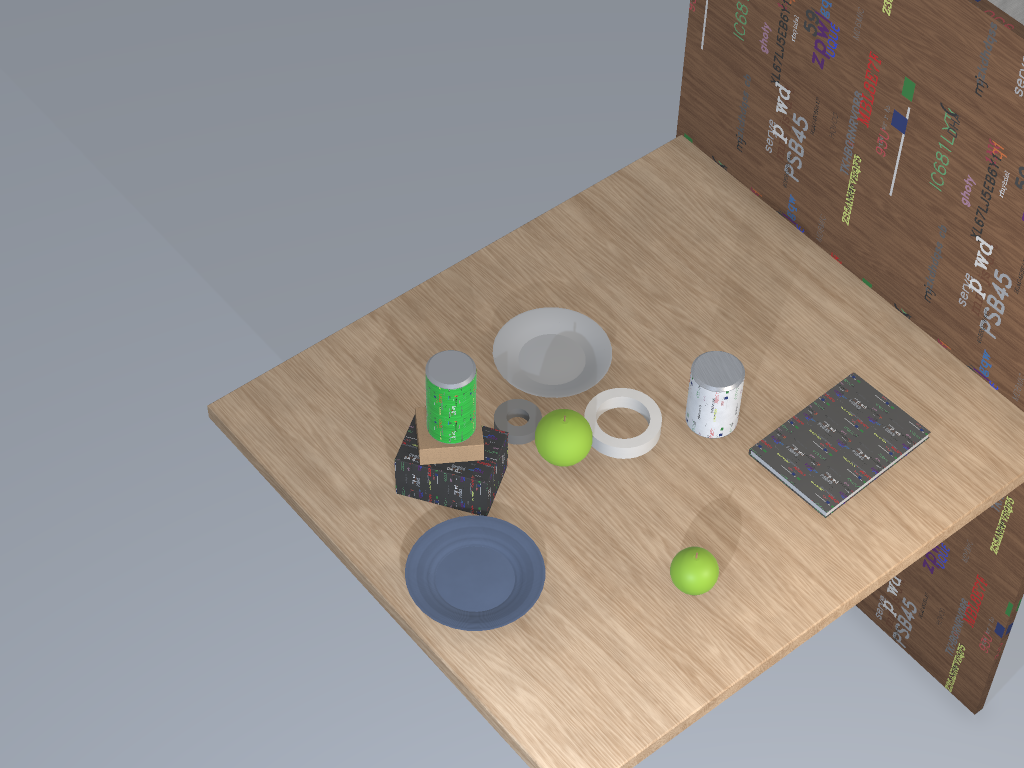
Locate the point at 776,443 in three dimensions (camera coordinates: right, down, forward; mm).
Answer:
(368, 83, 2916)

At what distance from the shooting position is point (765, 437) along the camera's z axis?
2.923m

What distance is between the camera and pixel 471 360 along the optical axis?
8.918ft

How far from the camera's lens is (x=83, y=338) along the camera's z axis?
398.4 cm

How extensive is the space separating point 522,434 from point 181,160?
163.8 centimetres

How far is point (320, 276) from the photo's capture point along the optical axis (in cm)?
409.7

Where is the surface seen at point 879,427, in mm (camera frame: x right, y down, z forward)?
(515, 61, 2937)

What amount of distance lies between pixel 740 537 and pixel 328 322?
1.401m

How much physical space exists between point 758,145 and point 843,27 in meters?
0.336

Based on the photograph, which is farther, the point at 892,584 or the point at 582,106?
the point at 582,106

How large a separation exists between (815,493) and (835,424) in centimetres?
12.8

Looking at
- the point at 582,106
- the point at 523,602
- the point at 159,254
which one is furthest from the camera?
the point at 582,106

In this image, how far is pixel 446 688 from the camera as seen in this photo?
349.9 cm

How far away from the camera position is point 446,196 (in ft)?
13.923

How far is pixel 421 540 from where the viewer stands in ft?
9.165

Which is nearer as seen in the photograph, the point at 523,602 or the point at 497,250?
the point at 523,602

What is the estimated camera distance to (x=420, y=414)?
2.816m
